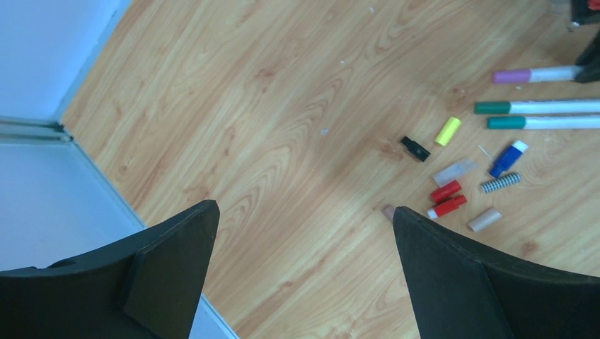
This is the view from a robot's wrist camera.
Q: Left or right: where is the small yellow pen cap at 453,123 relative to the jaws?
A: Right
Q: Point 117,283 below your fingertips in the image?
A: Yes
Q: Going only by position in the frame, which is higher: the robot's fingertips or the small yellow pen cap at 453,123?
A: The small yellow pen cap at 453,123
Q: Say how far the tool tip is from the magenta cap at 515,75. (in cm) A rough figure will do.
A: 28 centimeters
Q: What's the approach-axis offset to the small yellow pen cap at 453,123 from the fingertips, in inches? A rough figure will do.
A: 6 inches
